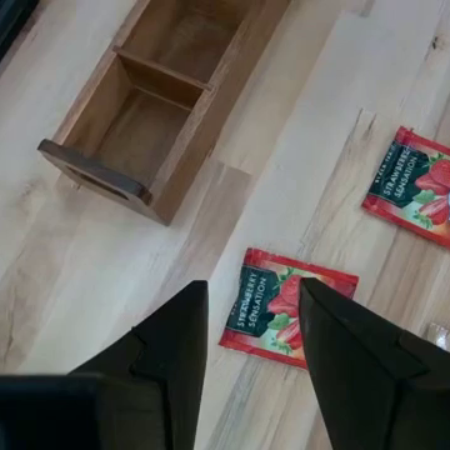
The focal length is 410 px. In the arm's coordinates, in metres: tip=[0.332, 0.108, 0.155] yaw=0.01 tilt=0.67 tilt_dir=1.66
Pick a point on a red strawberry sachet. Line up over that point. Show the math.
Red strawberry sachet: pixel (285, 306)
Where the gripper would land: (250, 335)
Error right in the image ≈ 0.022 m
Error up in the image ≈ 0.018 m
Image right, in the arm's axes = (cos(yaw), sin(yaw)) = (cos(0.01), sin(0.01)) = (1.000, 0.010)
Image up, in the arm's axes = (-sin(yaw), cos(yaw)) = (-0.010, 1.000)
Move = error right × image right + error up × image up = 0.022 × (1.000, 0.010) + 0.018 × (-0.010, 1.000) = (0.022, 0.018) m
Goal = tip + move = (0.332, 0.108) + (0.022, 0.018) = (0.354, 0.126) m
Distance to move = √(0.022² + 0.018²) = 0.028 m
Lined up before the move (within 0.02 m)? 0.028 ≥ 0.02, so no
